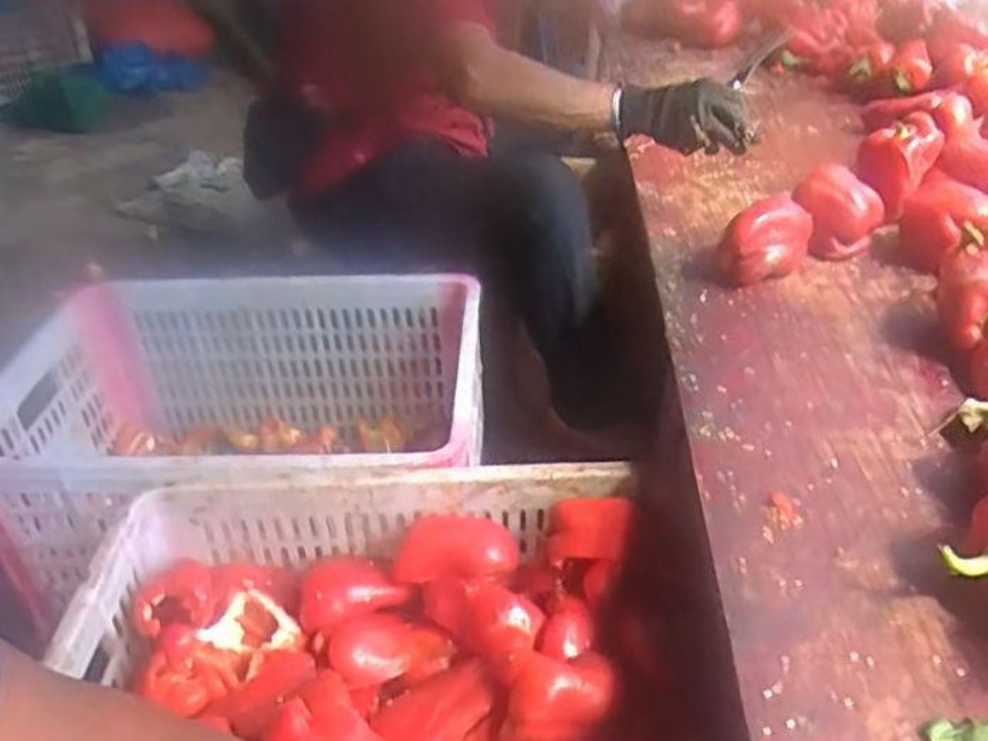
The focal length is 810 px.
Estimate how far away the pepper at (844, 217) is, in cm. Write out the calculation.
Endpoints: (837, 163), (837, 260)
Real span ≈ 10.9 cm
Span in the image = 260 - 163 = 97 px
Distance = focal length × real span / span in the image = 810 × 10.9 / 97 = 91.0 cm
